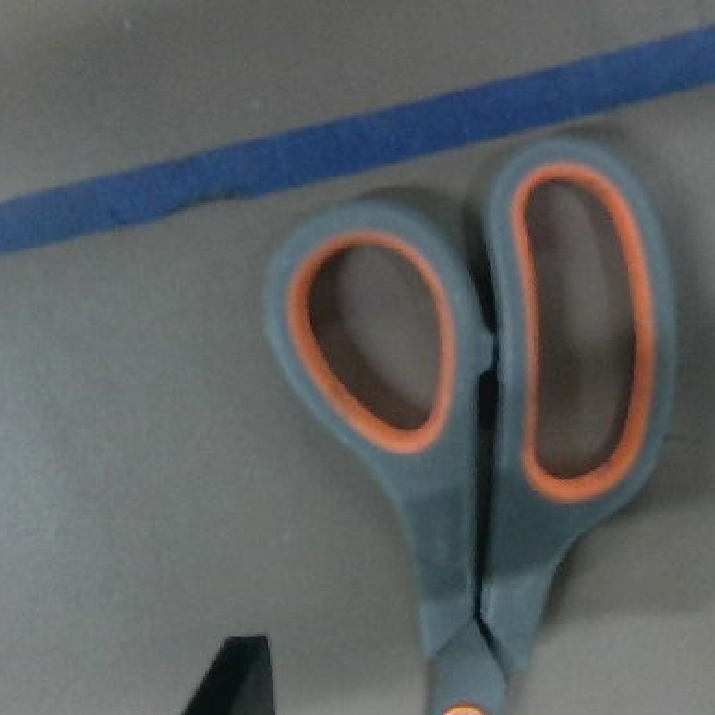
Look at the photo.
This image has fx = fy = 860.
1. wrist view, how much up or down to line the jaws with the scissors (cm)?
up 0.5cm
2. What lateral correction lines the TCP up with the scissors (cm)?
left 0.8cm
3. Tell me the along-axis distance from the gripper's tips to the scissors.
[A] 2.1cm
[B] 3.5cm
A
